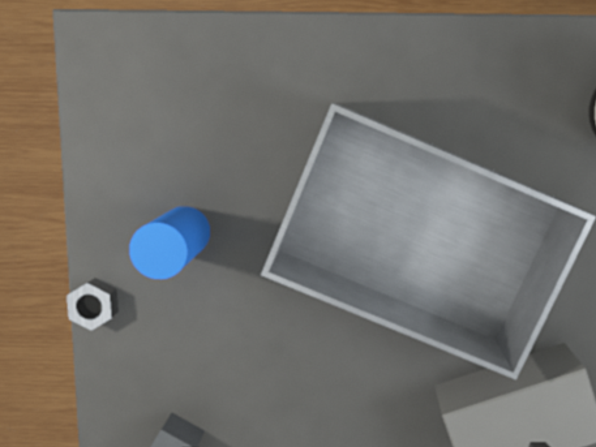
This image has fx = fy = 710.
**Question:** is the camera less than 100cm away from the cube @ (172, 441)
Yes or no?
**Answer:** Yes

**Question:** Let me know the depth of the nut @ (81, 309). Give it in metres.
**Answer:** 0.563

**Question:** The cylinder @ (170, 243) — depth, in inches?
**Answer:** 18.9

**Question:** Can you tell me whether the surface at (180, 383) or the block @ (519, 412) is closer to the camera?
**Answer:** block @ (519, 412)

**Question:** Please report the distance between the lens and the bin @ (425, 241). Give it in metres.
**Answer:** 0.536

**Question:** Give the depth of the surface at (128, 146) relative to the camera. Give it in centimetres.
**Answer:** 54.7

